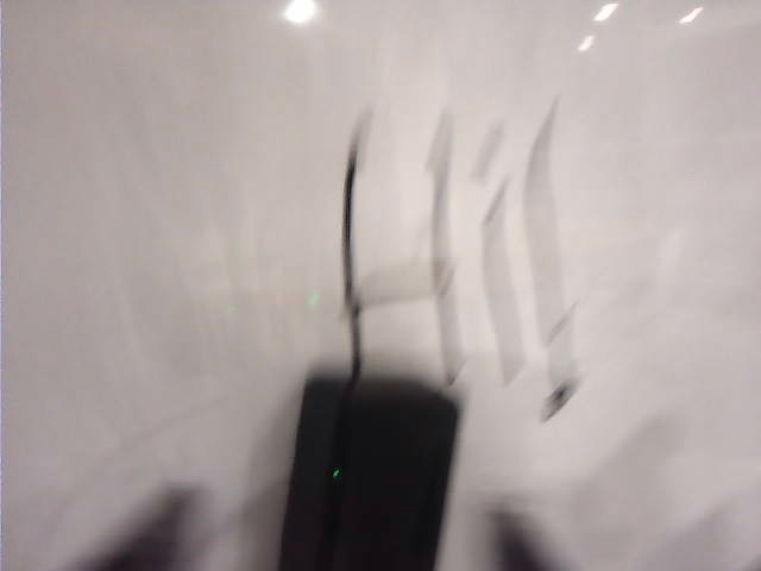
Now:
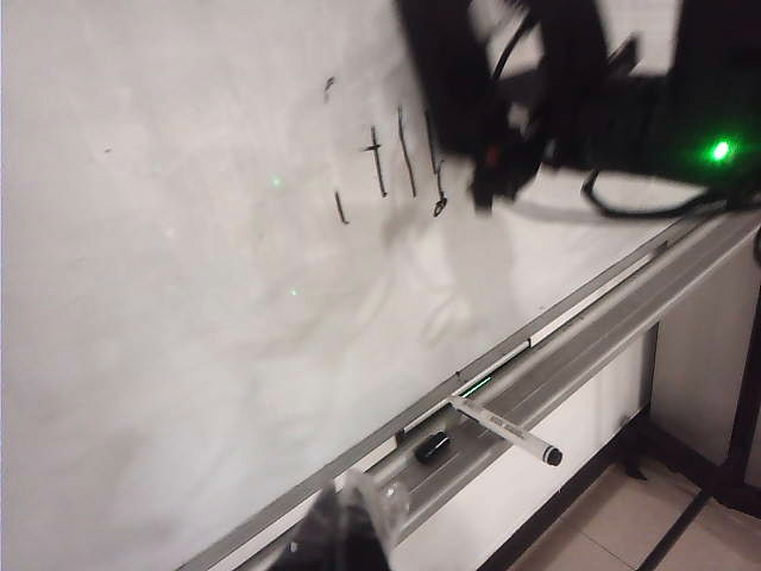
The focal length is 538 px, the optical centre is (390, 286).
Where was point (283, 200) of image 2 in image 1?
[235, 366]
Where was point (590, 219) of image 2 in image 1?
out of view
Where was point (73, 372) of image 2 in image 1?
out of view
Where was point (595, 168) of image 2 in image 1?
moved
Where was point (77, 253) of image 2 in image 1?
out of view
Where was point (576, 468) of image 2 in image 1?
out of view
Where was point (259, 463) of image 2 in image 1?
out of view
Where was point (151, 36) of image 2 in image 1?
out of view
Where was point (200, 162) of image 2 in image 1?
[29, 275]
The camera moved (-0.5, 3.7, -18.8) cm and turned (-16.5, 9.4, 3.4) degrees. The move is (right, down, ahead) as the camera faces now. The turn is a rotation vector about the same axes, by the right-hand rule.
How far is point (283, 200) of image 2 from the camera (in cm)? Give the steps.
Match in image 1: (235, 366)
Lens distortion: small
With the camera's turn undone = (235, 366) rotated by (16.5, -9.4, -3.4) degrees = (135, 222)
Shift in x = 135 - 283 = -148 px
Pixels from centre = 135 - 390 = -255 px
Depth = (focal length * move right - pixels from centre * move ahead) / shift = (538 * (-0.5) - (-255) * (-18.8)) / (-148) = (-269 - 4794) / (-148) = -5063 / (-148) = 34.2 cm
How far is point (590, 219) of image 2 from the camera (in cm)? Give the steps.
Match in image 1: out of view, so can't triangulate
Depth by eye ~ 60.0 cm
